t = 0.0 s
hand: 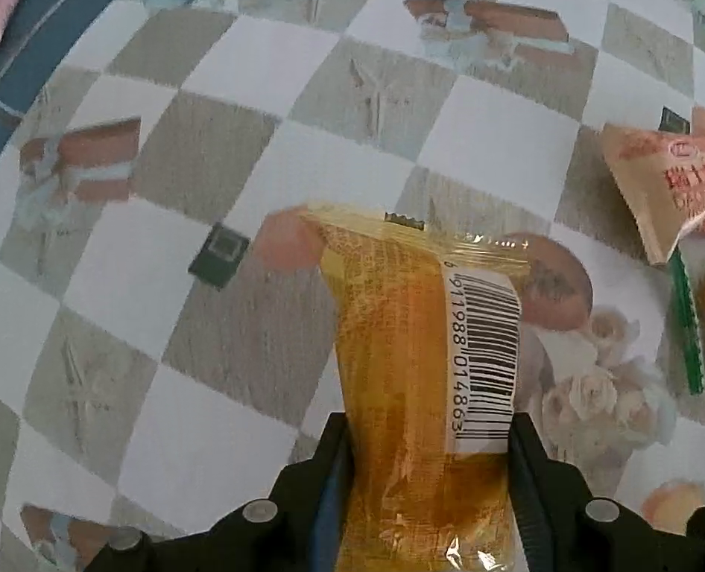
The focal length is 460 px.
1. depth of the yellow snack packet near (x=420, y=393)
approx. 3.8 in
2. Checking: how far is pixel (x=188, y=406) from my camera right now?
approx. 6.9 in
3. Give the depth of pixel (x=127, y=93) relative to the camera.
approx. 8.7 in
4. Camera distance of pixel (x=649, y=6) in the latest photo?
approx. 8.9 in
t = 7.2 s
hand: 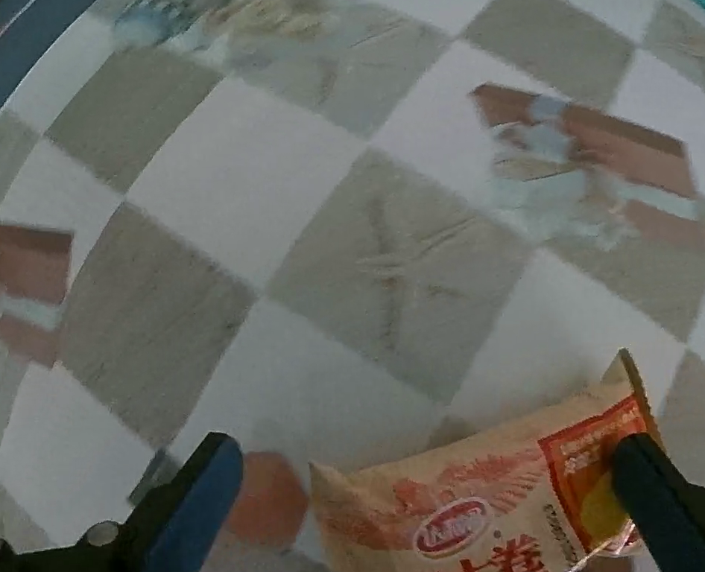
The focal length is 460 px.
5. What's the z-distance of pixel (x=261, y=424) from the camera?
approx. 5.2 in
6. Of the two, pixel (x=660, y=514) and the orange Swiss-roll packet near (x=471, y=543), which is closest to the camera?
pixel (x=660, y=514)
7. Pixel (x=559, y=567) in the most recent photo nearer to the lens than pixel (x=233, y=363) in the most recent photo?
yes
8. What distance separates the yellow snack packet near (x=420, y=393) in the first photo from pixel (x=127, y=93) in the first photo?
approx. 9.1 in
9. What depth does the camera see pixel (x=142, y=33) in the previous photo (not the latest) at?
approx. 9.2 in
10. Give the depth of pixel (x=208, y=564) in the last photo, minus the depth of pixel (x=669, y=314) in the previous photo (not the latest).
-2.0 in
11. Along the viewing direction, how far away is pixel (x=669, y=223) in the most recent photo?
approx. 5.5 in
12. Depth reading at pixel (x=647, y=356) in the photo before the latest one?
approx. 6.6 in
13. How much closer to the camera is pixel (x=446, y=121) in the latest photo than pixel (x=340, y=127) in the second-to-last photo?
2.1 in
